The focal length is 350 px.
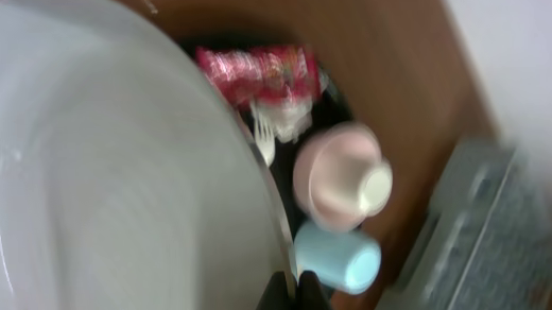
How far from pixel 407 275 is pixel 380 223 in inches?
4.25

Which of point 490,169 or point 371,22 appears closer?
point 371,22

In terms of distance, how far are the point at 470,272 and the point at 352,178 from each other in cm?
39.6

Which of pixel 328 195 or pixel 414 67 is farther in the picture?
pixel 414 67

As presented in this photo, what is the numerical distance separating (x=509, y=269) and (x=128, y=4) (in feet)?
2.635

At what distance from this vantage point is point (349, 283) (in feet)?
1.187

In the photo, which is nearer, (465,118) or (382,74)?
(382,74)

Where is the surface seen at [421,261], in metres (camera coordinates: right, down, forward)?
(0.238, 0.174, 0.539)

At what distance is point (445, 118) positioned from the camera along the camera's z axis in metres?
0.604

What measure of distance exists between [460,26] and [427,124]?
7.28 inches

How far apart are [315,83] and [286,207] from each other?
147 mm

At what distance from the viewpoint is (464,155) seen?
2.003 feet

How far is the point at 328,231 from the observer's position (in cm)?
39.9

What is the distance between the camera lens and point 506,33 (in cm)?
54.3

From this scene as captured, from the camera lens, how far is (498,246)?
63.8cm

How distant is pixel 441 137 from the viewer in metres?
0.602

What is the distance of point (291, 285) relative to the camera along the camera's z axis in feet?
0.270

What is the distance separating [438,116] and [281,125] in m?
0.361

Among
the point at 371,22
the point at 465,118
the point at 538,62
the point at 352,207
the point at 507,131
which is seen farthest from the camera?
the point at 507,131

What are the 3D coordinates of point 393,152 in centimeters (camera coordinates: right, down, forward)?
(18.3, -0.4, 52.6)

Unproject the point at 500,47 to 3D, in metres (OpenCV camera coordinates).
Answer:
(0.387, -0.186, 0.571)

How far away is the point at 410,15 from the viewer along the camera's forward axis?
51.6 centimetres

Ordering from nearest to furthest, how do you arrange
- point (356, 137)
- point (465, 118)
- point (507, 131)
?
point (356, 137) < point (465, 118) < point (507, 131)
